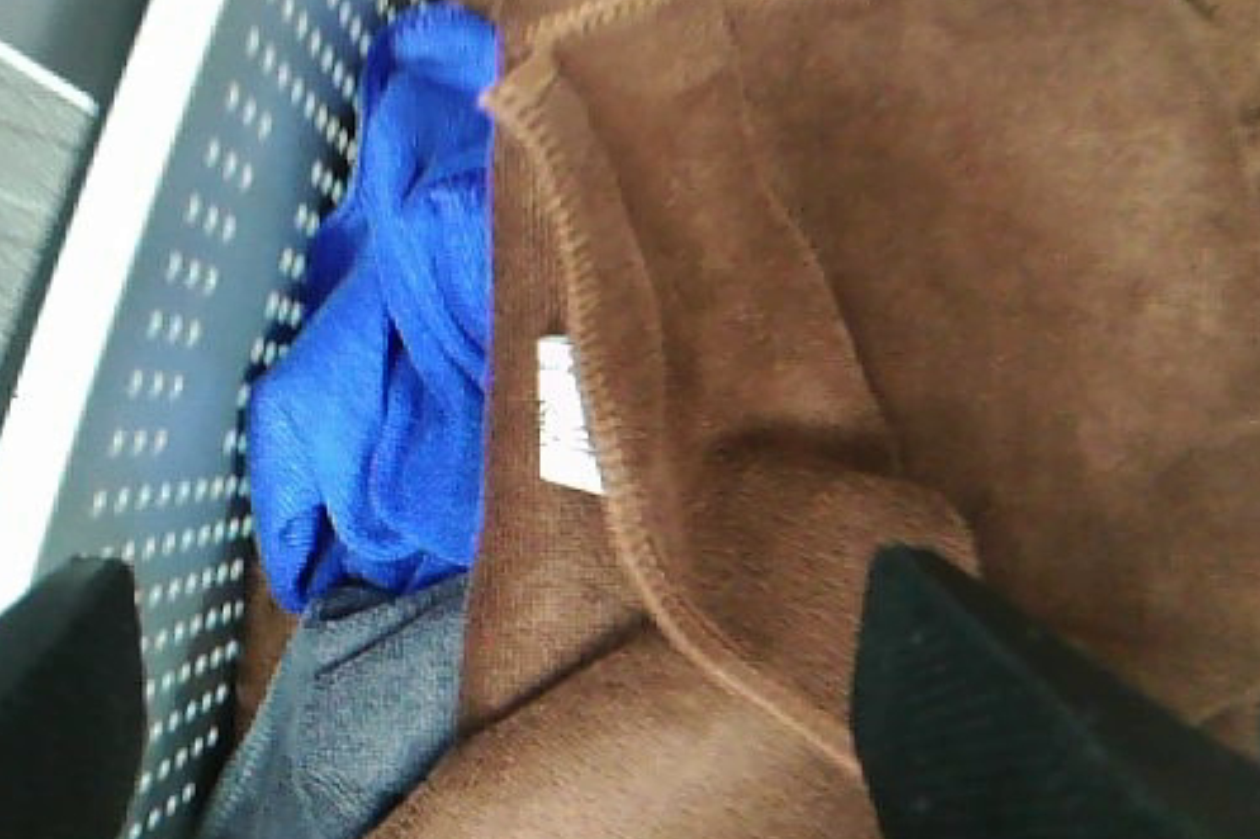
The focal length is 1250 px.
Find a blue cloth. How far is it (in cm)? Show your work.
Position in the image: (399, 343)
Endpoints: (358, 580), (391, 21)
Span in the image = sqrt((391 - 358)^2 + (580 - 21)^2) = 560 px
Physical span ≈ 12.5 cm
Distance = focal length * physical span / span in the image = 1250 * 12.5 / 560 = 27.9 cm
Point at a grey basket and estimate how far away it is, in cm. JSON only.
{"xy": [234, 269], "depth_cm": 23.8}
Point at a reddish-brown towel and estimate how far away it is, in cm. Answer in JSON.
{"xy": [906, 269], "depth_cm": 25.8}
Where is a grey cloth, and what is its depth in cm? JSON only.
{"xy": [338, 713], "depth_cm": 25.6}
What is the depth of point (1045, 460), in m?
0.25
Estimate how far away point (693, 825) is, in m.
0.22
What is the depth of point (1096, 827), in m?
0.08
